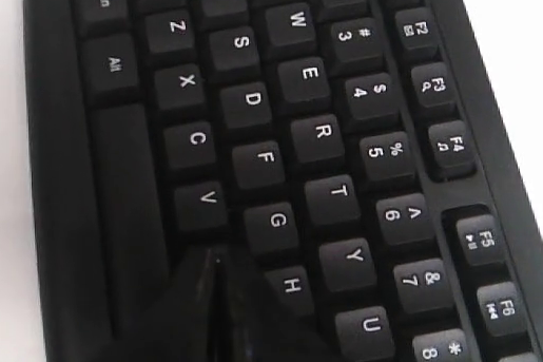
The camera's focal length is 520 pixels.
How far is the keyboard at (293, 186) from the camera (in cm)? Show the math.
Real size ≈ 14.9 cm
Edge pixels: (33, 186), (522, 186)
Apparent size = 522 − 33 = 489 px
Depth = focal length × real size / apparent size = 520 × 14.9 / 489 = 15.8 cm
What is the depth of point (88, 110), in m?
0.17
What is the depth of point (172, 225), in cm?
15.4
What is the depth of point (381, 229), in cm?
15.1
